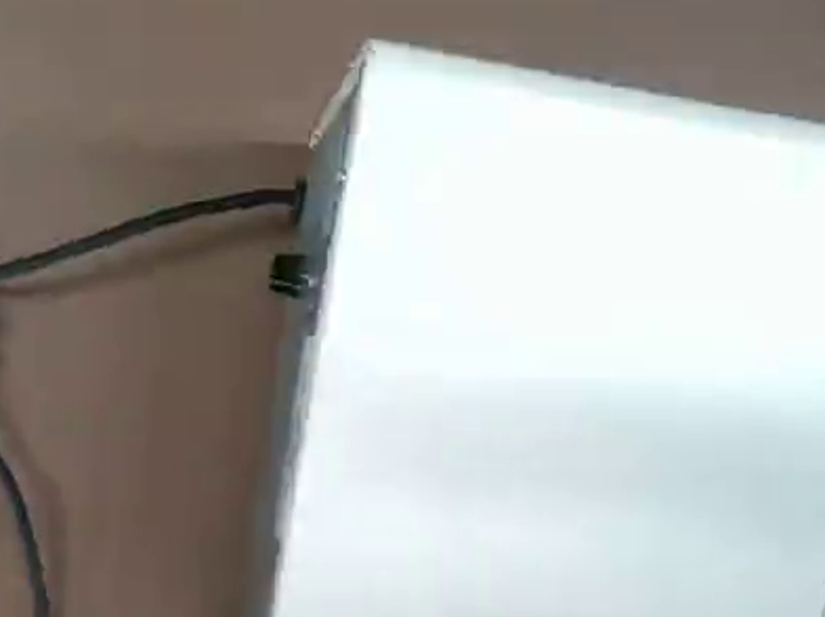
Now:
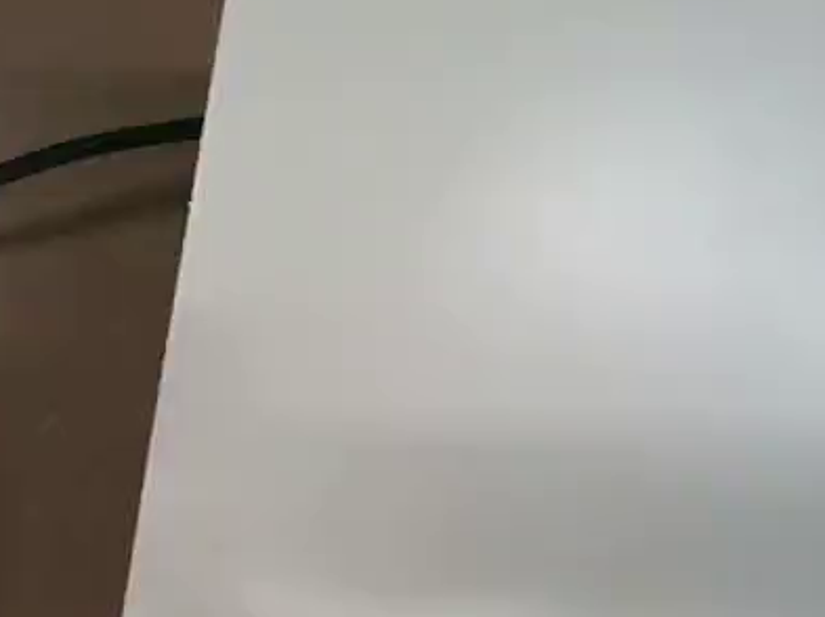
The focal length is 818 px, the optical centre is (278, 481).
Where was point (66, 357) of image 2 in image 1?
[152, 368]
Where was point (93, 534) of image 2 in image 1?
[174, 504]
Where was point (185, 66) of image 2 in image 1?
[242, 141]
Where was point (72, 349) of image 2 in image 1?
[157, 361]
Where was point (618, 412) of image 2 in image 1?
[563, 427]
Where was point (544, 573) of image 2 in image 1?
[523, 521]
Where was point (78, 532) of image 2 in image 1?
[163, 503]
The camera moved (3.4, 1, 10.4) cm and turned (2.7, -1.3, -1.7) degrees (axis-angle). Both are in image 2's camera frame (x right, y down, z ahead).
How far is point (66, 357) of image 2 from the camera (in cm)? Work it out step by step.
In image 1: (152, 368)
Lens distortion: small
Corrected for the turn = (152, 368) rotated by (-2.7, 1.3, 1.7) degrees = (174, 404)
Parallax in x = 174 - 66 = 108 px
Pixels from centre = 174 - 278 = -104 px
Depth = (focal length · move right - pixels from centre · move ahead) / parallax = (818 · 3.4 - (-104) · 10.4) / 108 = (2781.2 - (-1081.6)) / 108 = 3862.8 / 108 = 35.8 cm
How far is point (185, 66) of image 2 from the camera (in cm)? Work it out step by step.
In image 1: (242, 141)
Lens distortion: small
Corrected for the turn = (242, 141) rotated by (-2.7, 1.3, 1.7) degrees = (270, 185)
Parallax in y = 185 - 66 = 119 px
Pixels from centre = 185 - 481 = -296 px
Depth = (focal length · move down - pixels from centre · move ahead) / parallax = (818 · 1 - (-296) · 10.4) / 119 = (818 - (-3078.4)) / 119 = 3896.4 / 119 = 32.7 cm
